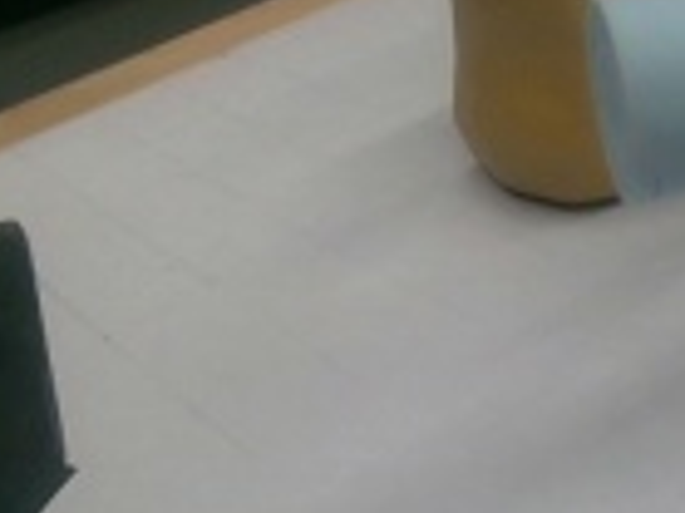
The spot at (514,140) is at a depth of 41 centimeters.
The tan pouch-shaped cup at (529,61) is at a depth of 40 centimeters.
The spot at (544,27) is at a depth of 39 centimeters.
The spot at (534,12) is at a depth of 39 centimeters.
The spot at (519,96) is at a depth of 40 centimeters.
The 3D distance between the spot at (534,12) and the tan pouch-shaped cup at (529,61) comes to 2 centimeters.
